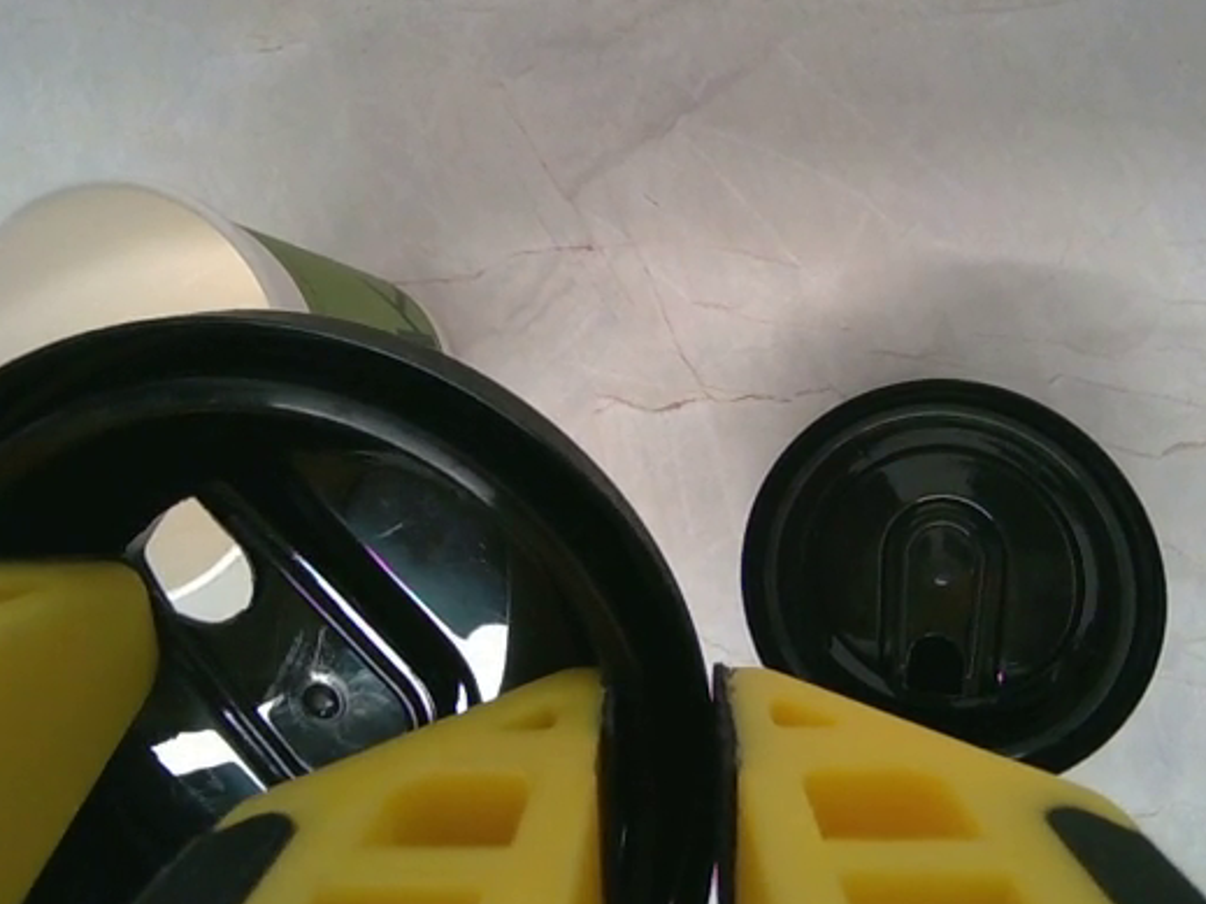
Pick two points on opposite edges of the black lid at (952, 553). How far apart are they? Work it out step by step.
Physical span ≈ 8.8 cm
Endpoints: (765, 483), (1161, 631)
Span in the image = √((1161 - 765)² + (631 - 483)²) = 423 px
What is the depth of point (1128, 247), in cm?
24.6
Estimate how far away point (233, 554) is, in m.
0.11
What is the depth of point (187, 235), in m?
0.18
